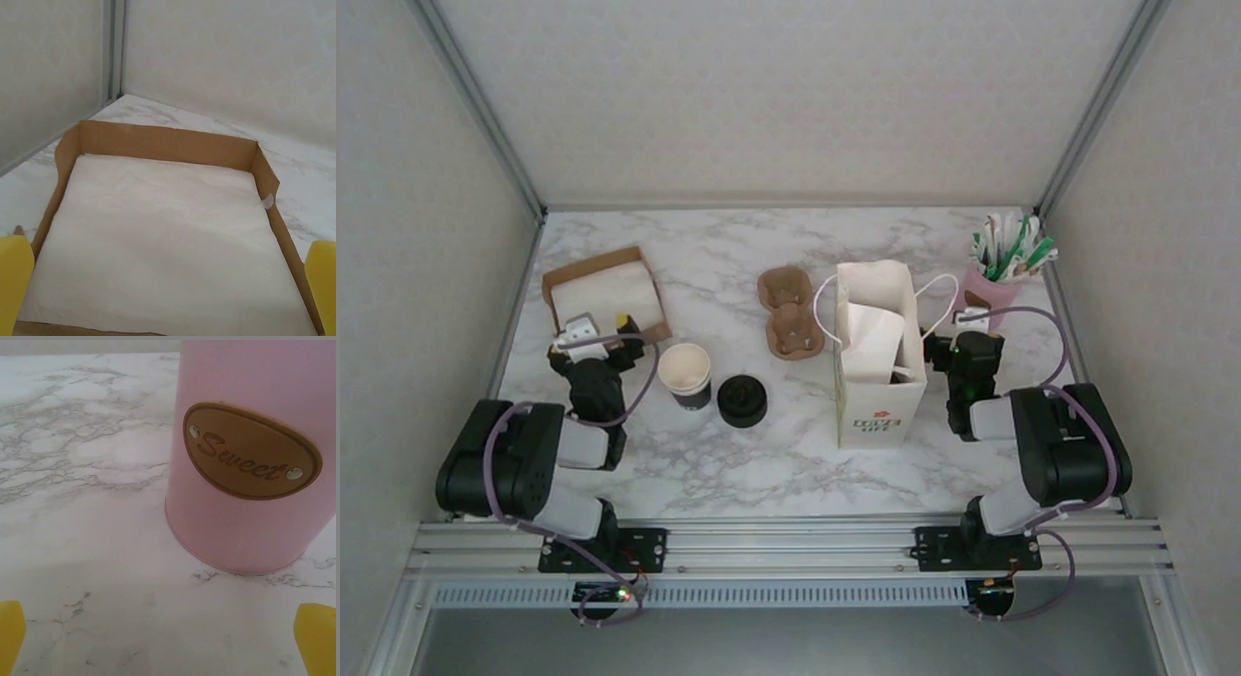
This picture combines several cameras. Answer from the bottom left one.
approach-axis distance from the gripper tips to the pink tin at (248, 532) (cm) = 5
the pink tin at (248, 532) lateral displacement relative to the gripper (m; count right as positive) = 0.04
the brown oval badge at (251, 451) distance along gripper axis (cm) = 3
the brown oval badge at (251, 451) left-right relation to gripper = right
